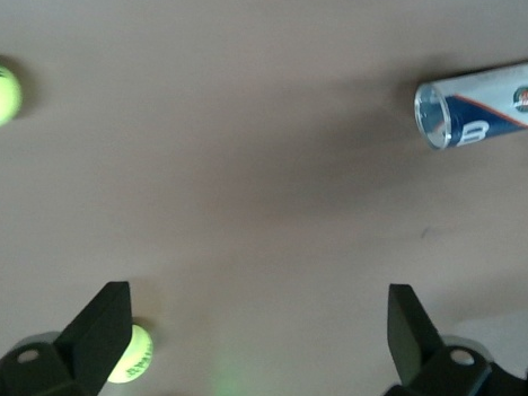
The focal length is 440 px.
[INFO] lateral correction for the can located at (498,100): right
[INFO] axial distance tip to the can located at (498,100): 0.293 meters
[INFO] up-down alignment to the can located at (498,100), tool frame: 0.081 meters up
